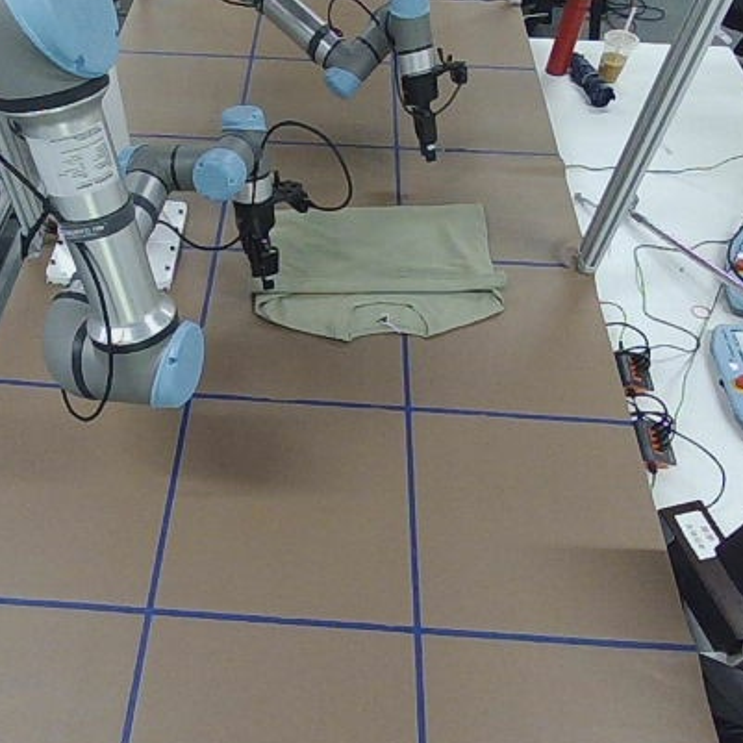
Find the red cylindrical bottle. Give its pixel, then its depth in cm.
(573, 17), 194.5 cm
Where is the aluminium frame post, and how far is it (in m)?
(701, 23), 1.025 m
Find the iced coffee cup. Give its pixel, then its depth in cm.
(617, 47), 201.8 cm
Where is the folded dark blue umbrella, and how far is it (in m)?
(582, 73), 2.030 m
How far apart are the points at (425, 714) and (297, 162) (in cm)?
126.7
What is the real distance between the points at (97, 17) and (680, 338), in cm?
134.4
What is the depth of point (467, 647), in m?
0.992
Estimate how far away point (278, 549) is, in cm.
108.0
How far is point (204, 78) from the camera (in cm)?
187.5
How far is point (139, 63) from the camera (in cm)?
192.0
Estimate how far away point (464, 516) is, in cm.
111.5
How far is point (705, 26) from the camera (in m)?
1.025
